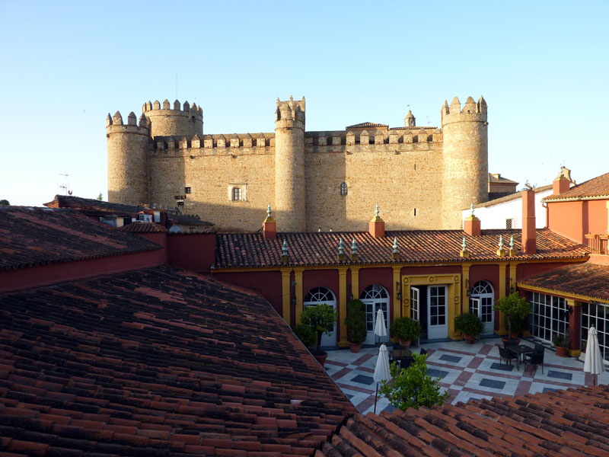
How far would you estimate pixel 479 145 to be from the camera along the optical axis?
29891 millimetres

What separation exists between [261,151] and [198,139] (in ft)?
16.7

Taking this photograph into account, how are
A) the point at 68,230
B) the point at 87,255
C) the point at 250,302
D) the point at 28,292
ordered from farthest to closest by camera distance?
1. the point at 250,302
2. the point at 68,230
3. the point at 87,255
4. the point at 28,292

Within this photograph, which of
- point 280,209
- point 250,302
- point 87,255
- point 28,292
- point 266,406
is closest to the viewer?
point 266,406

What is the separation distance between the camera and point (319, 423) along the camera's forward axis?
453 centimetres

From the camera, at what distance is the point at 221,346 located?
6566 mm

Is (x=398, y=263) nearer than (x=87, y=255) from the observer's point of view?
No

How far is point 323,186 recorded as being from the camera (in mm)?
32531

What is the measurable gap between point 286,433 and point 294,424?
188mm

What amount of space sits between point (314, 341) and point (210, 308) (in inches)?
214

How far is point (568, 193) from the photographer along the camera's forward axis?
1828 centimetres

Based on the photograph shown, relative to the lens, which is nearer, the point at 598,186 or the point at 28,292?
the point at 28,292

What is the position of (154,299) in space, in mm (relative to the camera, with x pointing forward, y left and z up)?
(8406, 2901, -1381)

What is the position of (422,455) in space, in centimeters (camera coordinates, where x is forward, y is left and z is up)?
(375, -102, -196)

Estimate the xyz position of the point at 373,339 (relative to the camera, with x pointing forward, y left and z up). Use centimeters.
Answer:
(1584, -252, -405)

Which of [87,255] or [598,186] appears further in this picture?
[598,186]

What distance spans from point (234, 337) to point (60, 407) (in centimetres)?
374

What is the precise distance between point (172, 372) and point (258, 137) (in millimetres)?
29270

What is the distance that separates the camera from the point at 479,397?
1096 centimetres

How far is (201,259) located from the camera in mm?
14352

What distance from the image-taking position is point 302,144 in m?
31.7

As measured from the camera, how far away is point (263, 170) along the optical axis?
3291cm

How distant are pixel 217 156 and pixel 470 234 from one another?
21.0 m
